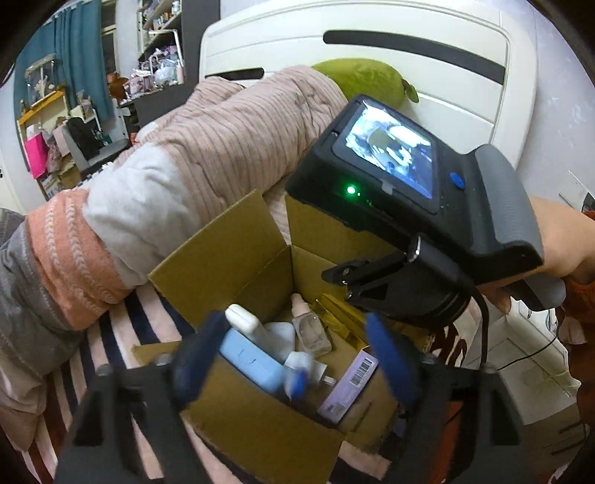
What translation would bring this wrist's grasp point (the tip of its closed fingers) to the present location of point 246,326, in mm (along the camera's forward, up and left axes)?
(57, -31, 44)

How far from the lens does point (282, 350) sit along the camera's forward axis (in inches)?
10.00

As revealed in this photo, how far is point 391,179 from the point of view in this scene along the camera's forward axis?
0.082 metres

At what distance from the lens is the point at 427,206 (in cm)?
8.1

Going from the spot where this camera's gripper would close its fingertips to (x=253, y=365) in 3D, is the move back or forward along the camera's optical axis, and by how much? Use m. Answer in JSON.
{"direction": "forward", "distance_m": 0.055}

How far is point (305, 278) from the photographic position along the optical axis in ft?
0.910

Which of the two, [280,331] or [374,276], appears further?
[280,331]

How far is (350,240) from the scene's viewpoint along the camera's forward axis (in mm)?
194

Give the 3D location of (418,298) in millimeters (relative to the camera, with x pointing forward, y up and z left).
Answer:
(100, -23, -60)

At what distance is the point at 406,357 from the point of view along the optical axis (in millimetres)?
76

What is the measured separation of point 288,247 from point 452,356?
0.908 ft

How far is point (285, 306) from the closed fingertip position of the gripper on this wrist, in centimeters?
18.0

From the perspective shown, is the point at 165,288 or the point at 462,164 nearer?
the point at 462,164

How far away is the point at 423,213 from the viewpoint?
7.9 centimetres

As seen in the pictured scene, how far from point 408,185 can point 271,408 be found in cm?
16.8

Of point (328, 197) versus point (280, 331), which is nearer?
point (328, 197)

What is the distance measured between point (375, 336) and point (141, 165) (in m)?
0.335

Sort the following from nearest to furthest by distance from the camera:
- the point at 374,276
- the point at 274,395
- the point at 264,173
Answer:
the point at 374,276
the point at 274,395
the point at 264,173

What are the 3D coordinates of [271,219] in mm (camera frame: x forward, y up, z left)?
(232, 32, 27)

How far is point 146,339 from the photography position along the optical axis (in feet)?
0.883

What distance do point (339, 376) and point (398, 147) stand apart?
0.803 ft

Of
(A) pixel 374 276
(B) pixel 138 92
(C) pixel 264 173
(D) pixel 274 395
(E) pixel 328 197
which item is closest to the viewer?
(E) pixel 328 197

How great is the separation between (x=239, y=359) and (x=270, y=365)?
30 mm

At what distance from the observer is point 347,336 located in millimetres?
270

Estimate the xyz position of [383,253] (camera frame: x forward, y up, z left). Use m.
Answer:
(0.180, -0.002, -0.072)

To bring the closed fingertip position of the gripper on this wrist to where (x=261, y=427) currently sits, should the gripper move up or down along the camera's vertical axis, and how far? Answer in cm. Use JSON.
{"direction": "down", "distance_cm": 7.7}

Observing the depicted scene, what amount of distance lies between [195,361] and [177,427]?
3.4cm
